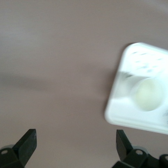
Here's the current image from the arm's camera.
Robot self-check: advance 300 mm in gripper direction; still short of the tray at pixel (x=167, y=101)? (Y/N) N
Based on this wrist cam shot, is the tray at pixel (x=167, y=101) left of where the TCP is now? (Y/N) N
